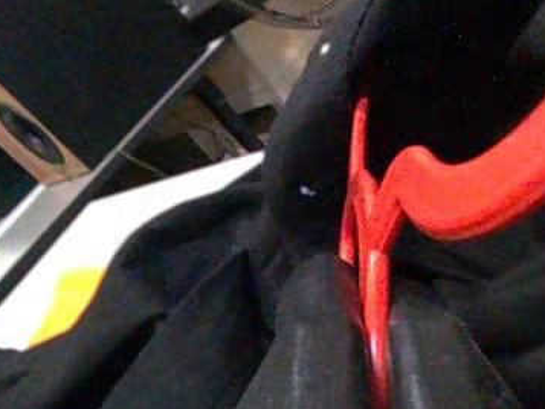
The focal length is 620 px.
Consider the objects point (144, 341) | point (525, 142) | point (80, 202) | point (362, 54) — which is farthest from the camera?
point (80, 202)

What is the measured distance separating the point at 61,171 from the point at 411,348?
912 mm

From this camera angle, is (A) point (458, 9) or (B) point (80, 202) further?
(B) point (80, 202)

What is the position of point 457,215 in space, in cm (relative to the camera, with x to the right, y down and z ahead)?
(1.8, 0.1, 6.0)

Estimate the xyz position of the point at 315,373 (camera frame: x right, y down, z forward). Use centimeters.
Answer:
(0.5, 1.8, 6.5)

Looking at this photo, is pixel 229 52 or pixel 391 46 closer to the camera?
pixel 391 46

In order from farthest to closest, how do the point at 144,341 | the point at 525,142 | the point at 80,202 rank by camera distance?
the point at 80,202
the point at 144,341
the point at 525,142

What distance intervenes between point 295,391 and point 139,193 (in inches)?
21.96

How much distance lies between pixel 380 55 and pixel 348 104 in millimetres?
13

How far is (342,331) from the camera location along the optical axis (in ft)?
0.232

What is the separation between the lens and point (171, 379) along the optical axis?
164 mm

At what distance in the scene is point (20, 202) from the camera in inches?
42.45

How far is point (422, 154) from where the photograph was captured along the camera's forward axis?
70 millimetres

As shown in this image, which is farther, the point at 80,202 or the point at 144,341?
the point at 80,202

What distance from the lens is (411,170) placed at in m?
0.071

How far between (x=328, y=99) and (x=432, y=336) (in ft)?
0.232

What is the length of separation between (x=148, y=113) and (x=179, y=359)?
0.777 metres

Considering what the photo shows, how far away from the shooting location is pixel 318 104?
0.131 m

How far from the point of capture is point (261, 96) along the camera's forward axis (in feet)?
3.475

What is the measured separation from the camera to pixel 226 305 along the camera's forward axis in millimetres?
177

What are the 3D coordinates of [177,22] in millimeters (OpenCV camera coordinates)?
(-141, -272, 951)

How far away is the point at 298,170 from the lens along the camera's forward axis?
5.70 inches
